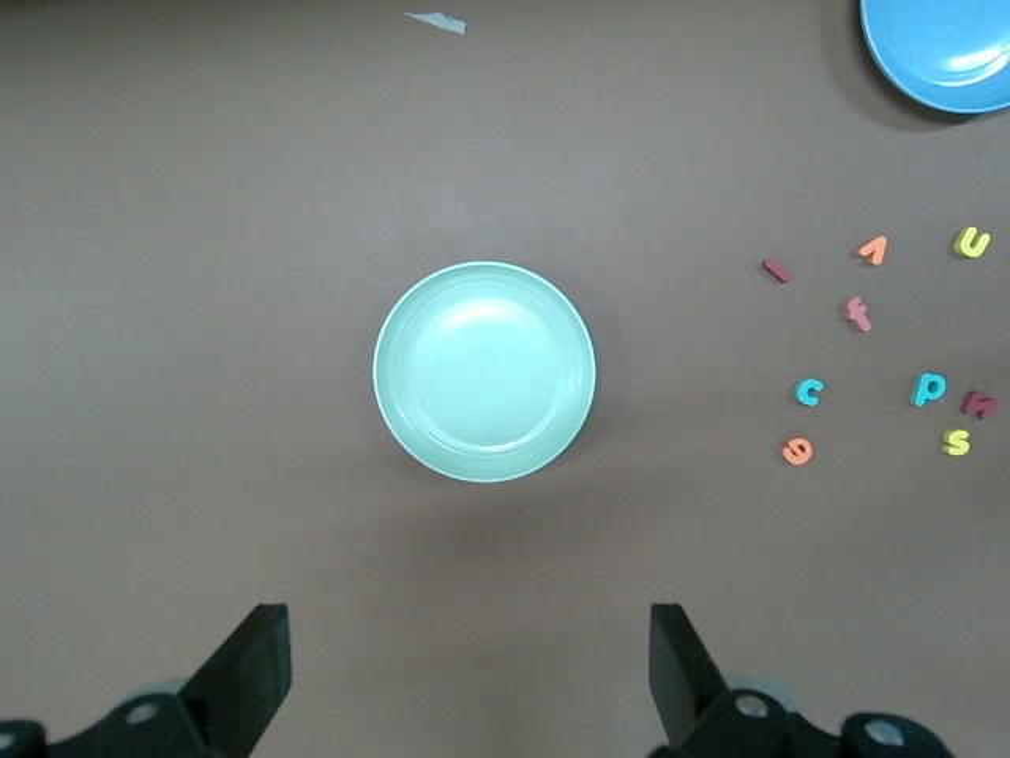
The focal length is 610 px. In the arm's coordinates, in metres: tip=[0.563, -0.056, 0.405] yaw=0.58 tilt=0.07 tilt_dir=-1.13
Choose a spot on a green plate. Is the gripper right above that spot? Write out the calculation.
Green plate: pixel (485, 363)
Spot straight below the gripper: (503, 384)
Error right in the picture ≈ -0.016 m
Error up in the picture ≈ 0.020 m
Picture right, in the arm's axes = (cos(yaw), sin(yaw)) = (cos(0.58), sin(0.58)) = (0.836, 0.548)
Picture up, in the arm's axes = (-sin(yaw), cos(yaw)) = (-0.548, 0.836)
Move = error right × picture right + error up × picture up = -0.016 × (0.836, 0.548) + 0.020 × (-0.548, 0.836) = (-0.024, 0.008) m
New position = tip + move = (0.563, -0.056) + (-0.024, 0.008) = (0.539, -0.048) m
Distance to move = √((-0.024)² + 0.008²) = 0.025 m
Lined up (within 0.02 m)? 0.025 ≥ 0.02, so no
